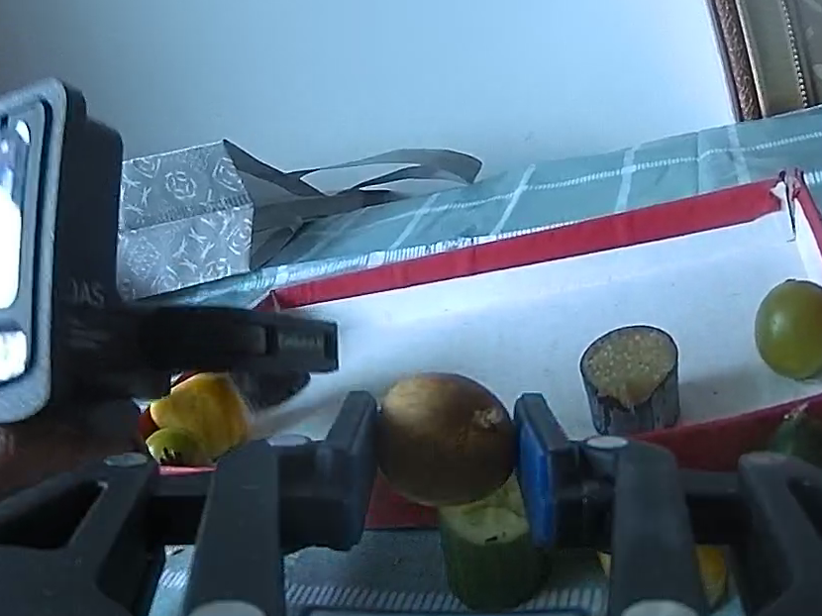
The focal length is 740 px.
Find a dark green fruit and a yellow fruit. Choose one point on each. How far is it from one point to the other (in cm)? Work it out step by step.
Dark green fruit: at (797, 316), depth ≈ 24.1 cm
Yellow fruit: at (446, 437), depth ≈ 12.4 cm
Difference in the image plane ≈ 12.6 cm
Depth difference = 24.1 - 12.4 = 11.7 cm
Total distance = √(difference in the image plane² + depth difference²) = √(12.6² + 11.7²) = 17.2 cm
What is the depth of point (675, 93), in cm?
74.7
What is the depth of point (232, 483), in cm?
8.2
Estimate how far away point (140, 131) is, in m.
0.98
